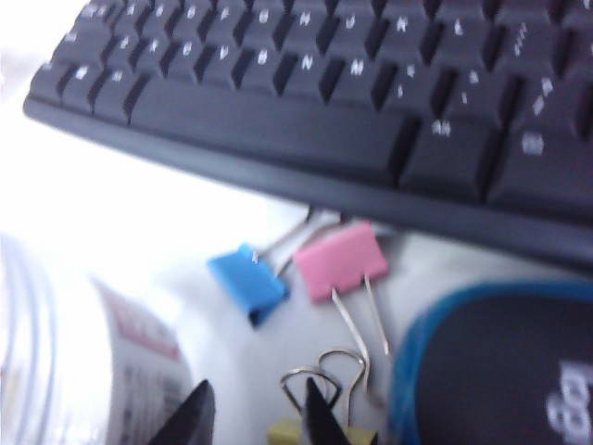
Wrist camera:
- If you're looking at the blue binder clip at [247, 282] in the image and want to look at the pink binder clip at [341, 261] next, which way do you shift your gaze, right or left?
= right
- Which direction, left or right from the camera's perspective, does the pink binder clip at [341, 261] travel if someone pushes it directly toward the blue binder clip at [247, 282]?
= left
